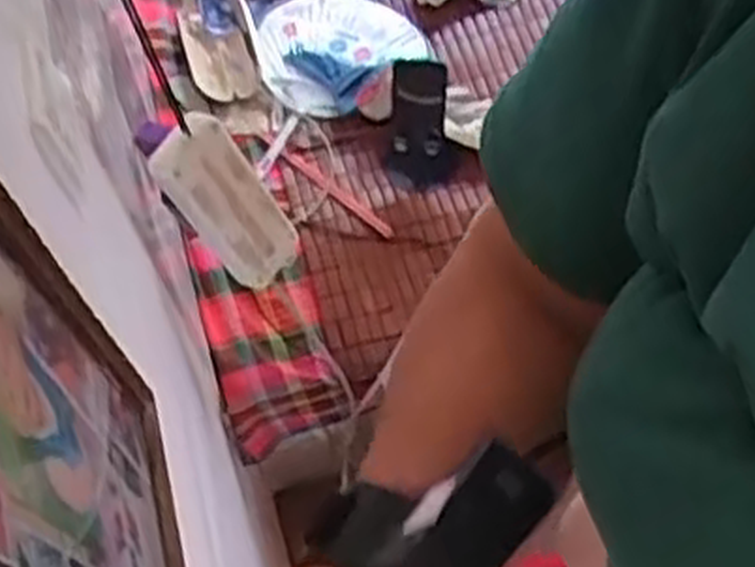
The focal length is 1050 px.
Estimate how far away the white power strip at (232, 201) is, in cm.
100.1
